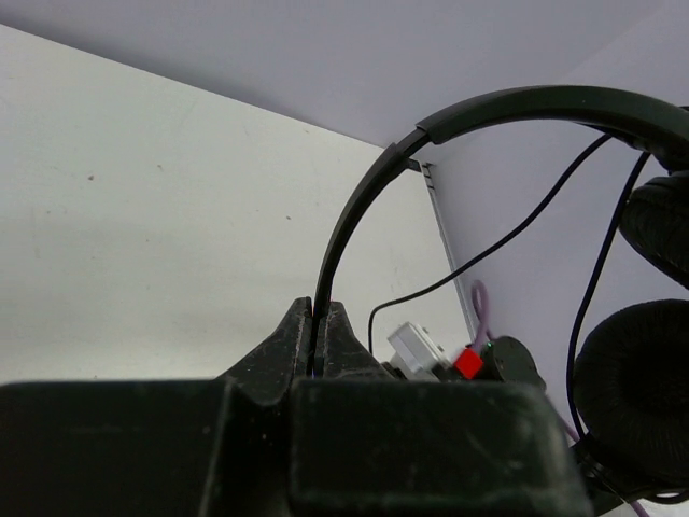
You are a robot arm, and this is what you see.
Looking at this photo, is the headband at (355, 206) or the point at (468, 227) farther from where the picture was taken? point at (468, 227)
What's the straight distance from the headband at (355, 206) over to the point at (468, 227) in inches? 35.2
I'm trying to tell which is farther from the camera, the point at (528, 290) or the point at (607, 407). point at (528, 290)
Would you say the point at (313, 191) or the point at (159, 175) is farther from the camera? point at (313, 191)
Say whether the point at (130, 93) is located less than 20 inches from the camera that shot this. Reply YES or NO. NO.
